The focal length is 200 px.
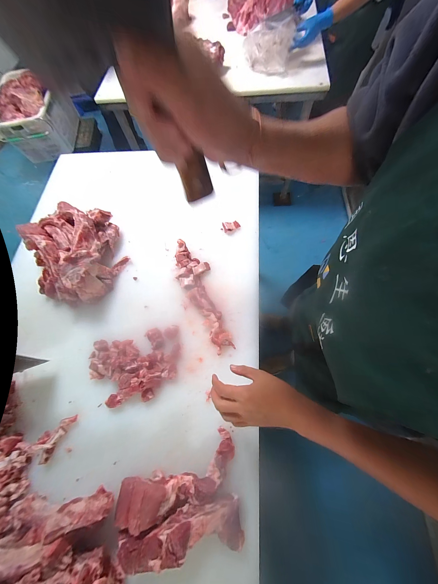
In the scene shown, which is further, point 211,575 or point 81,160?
point 81,160

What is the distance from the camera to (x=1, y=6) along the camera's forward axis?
114mm

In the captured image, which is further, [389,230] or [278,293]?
[278,293]

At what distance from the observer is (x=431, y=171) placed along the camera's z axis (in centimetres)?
15.7

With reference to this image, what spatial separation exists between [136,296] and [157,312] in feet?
0.27

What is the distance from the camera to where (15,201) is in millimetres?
1649

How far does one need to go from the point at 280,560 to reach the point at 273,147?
73.63 inches

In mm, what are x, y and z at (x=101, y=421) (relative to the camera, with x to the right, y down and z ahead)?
(-267, 295, 461)

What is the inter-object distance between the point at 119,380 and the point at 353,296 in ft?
1.65

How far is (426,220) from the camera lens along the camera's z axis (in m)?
0.15

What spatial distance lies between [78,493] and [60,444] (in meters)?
0.10

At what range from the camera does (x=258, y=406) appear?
0.33 m

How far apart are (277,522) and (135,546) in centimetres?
141.4

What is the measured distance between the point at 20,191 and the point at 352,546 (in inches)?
131.18

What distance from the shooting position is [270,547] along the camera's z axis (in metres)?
1.14

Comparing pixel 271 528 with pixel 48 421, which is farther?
pixel 271 528

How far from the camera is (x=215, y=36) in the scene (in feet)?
3.56

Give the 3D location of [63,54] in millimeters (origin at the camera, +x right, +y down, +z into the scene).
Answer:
(-105, -161, 137)

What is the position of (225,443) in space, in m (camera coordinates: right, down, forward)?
(0.014, 0.322, 0.429)

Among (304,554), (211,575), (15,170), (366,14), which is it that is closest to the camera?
(211,575)

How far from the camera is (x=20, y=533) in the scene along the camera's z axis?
1.241ft

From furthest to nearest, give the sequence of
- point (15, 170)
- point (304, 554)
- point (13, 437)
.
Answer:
point (15, 170), point (304, 554), point (13, 437)

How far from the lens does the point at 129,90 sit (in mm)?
152
